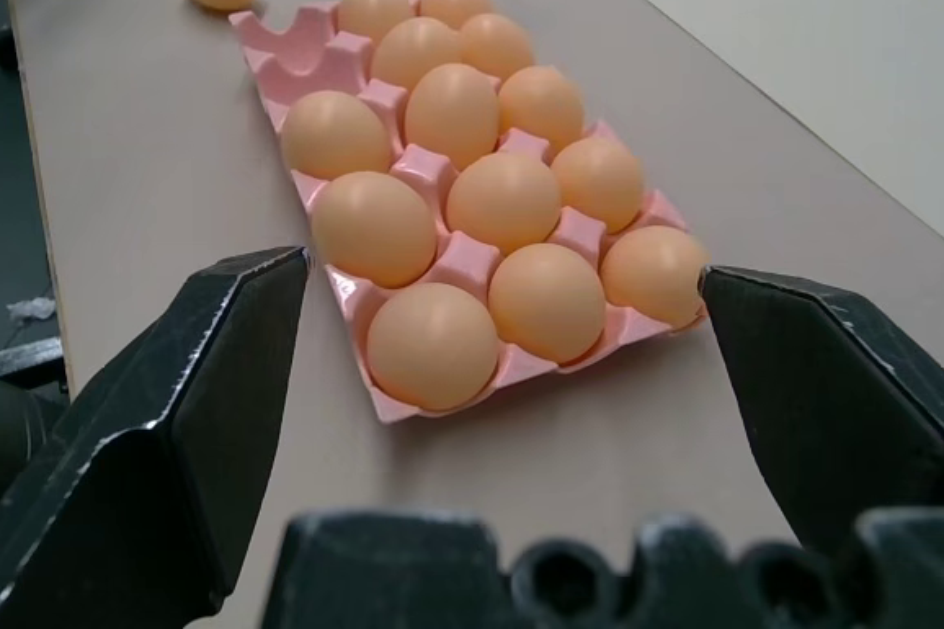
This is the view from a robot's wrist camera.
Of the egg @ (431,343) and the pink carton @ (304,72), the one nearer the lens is the egg.
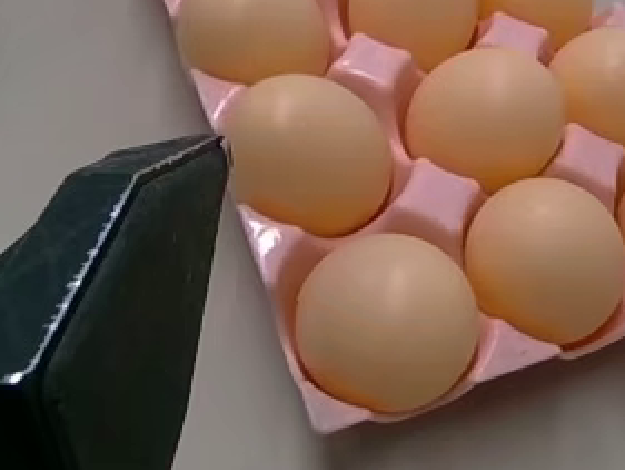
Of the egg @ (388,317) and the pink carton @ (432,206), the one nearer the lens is the egg.
